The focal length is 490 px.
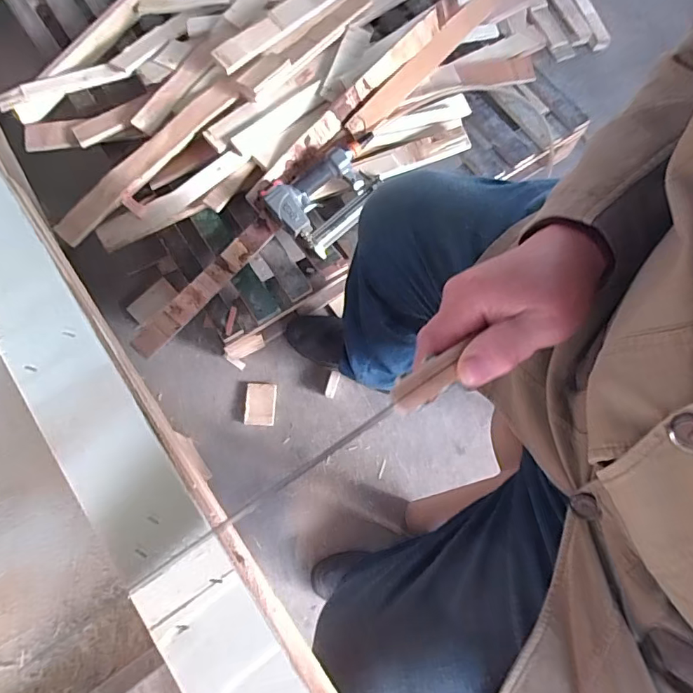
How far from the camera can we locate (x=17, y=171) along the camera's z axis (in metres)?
1.07

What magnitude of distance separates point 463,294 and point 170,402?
2.697 feet

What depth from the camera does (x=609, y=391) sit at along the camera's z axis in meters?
0.26

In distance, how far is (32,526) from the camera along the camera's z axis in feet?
1.13

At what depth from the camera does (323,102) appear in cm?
100.4

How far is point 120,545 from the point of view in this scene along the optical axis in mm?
299

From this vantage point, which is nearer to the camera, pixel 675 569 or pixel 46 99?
pixel 675 569

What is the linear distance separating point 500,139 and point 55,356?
1.00 metres

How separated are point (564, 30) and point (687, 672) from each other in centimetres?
146.5

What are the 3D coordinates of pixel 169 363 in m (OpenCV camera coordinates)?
(-0.369, 0.036, 1.011)

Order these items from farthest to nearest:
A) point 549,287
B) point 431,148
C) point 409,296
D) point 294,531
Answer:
point 431,148 > point 294,531 > point 409,296 > point 549,287

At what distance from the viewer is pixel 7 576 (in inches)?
13.11

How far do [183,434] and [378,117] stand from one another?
752mm

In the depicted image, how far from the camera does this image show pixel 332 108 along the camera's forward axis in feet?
3.20

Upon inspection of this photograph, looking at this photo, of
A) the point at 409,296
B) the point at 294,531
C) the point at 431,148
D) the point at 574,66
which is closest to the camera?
the point at 409,296

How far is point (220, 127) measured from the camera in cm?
97.1

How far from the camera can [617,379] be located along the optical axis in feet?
0.83

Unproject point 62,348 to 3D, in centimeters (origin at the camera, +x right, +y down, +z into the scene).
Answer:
(-19.6, 0.2, 33.6)

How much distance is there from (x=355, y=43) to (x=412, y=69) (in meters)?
0.13

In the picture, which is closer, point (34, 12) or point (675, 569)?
point (675, 569)

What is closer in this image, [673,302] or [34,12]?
[673,302]

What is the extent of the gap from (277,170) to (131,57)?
0.42 m

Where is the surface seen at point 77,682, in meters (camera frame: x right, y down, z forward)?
(-0.177, 0.221, 0.315)
